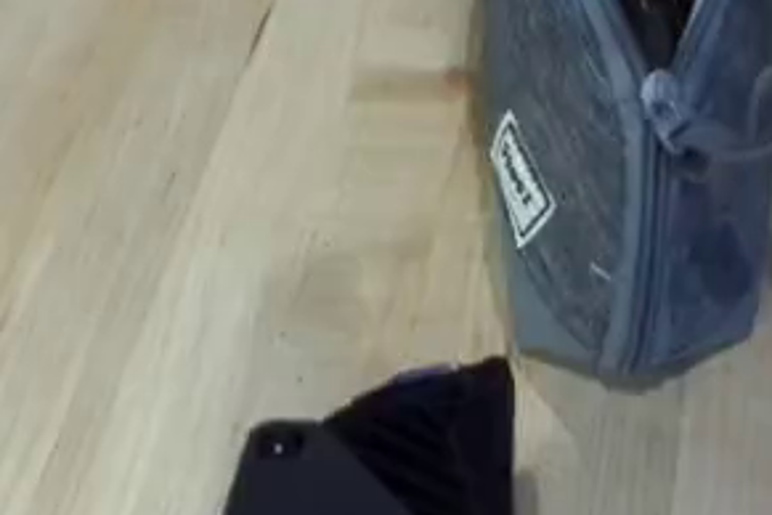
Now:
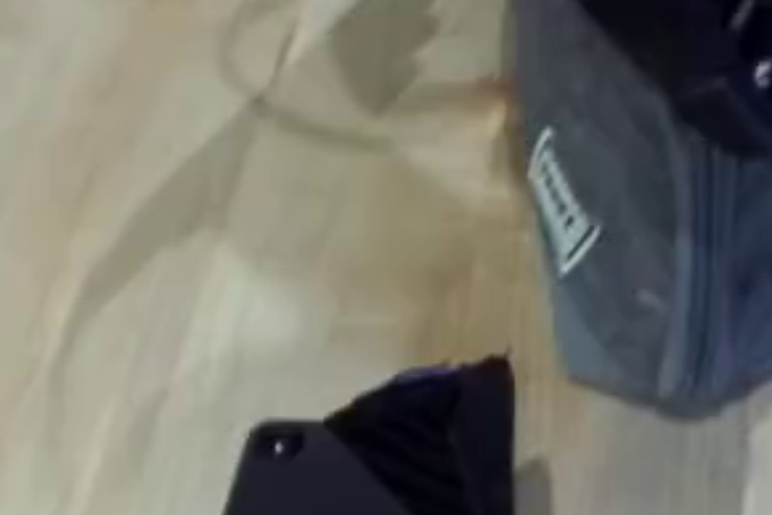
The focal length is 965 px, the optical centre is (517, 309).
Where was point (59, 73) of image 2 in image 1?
[38, 41]
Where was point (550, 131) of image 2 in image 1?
[512, 114]
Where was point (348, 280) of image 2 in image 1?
[314, 251]
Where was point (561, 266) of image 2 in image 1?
[517, 240]
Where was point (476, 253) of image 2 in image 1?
[437, 231]
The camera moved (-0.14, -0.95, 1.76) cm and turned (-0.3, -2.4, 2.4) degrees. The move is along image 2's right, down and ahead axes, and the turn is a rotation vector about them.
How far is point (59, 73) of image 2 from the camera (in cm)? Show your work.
In image 1: (38, 41)
Lens distortion: small
Corrected for the turn = (38, 41) rotated by (0.3, 2.4, -2.4) degrees = (76, 60)
Disparity in x = 76 - 59 = 17 px
Pixels from centre = 76 - 517 = -441 px
Depth = (focal length * move right - pixels from centre * move ahead) / disparity = (965 * (-0.14) - (-441) * 1.76) / 17 = (-135.1 - (-776.16)) / 17 = 641.06 / 17 = 37.7 cm
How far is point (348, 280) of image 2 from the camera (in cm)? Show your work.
In image 1: (314, 251)
Lens distortion: small
Corrected for the turn = (314, 251) rotated by (0.3, 2.4, -2.4) degrees = (353, 254)
Disparity in y = 254 - 280 = -26 px
Pixels from centre = 254 - 309 = -55 px
Depth = (focal length * move down - pixels from centre * move ahead) / disparity = (965 * (-0.95) - (-55) * 1.76) / (-26) = (-916.75 - (-96.8)) / (-26) = -819.95 / (-26) = 31.5 cm
